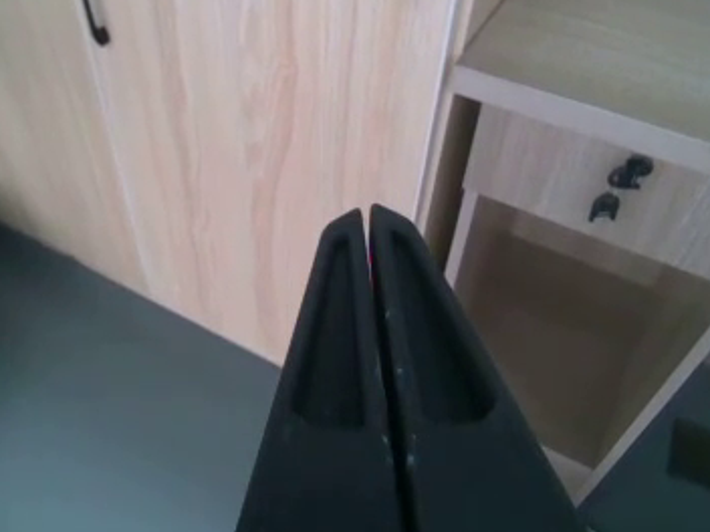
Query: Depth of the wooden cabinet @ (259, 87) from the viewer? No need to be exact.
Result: 71 cm
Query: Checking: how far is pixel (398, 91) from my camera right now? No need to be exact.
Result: 64 cm
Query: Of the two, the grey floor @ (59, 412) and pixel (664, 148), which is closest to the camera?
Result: pixel (664, 148)
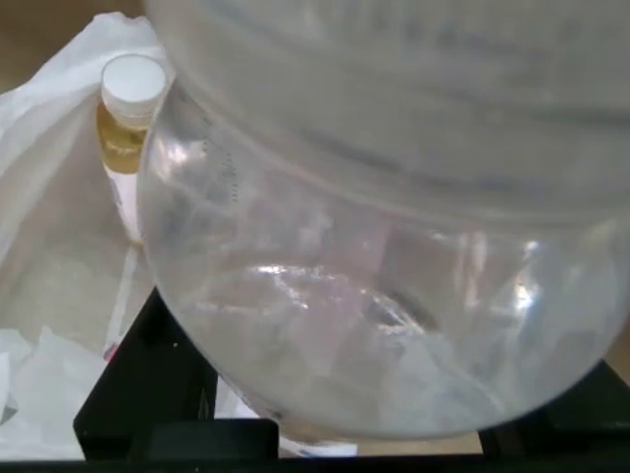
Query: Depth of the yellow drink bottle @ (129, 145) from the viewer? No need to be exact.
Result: 27 cm
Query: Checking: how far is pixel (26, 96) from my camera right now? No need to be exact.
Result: 28 cm
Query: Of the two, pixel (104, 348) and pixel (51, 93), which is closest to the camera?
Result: pixel (51, 93)
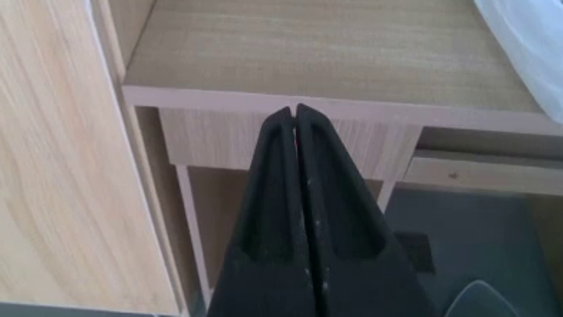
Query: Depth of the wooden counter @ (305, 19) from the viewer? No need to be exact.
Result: 57 cm
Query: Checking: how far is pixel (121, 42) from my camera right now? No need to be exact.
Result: 47 cm
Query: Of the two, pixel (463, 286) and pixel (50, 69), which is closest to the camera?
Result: pixel (50, 69)
